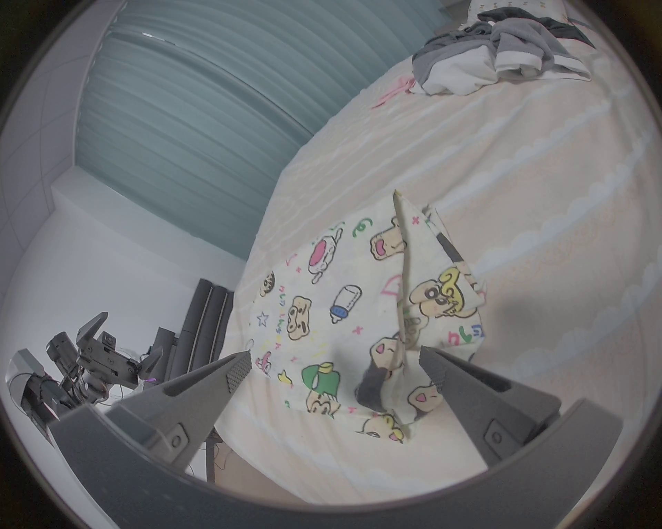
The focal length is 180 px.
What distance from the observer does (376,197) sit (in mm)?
242

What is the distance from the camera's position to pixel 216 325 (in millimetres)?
1550

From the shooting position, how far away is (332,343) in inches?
5.56

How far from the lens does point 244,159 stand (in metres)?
1.29

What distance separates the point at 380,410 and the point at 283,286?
6.76 inches

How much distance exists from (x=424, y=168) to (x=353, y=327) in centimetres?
20.9

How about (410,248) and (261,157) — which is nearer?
(410,248)

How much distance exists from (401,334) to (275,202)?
823 millimetres

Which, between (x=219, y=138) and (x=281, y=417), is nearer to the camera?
(x=281, y=417)

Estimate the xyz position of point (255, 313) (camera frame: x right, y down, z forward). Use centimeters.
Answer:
(-11.5, 7.5, 25.7)

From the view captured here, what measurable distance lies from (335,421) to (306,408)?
29 millimetres

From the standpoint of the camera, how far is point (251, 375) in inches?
10.64

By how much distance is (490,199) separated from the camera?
119mm

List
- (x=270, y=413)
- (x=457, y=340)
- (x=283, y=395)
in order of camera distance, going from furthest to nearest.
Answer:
1. (x=270, y=413)
2. (x=283, y=395)
3. (x=457, y=340)

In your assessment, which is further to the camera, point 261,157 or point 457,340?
point 261,157

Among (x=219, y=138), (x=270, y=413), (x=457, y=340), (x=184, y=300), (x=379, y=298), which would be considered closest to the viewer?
(x=457, y=340)

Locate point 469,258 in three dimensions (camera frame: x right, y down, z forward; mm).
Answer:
(108, -5, 118)

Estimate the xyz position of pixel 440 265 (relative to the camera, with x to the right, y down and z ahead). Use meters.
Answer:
(0.081, 0.000, 0.120)

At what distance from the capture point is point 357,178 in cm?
31.0

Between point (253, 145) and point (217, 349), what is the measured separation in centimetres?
185.4

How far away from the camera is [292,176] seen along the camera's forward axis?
31.00 inches

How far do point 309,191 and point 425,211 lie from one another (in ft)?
1.25

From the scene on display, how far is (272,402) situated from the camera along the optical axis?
19.9 cm
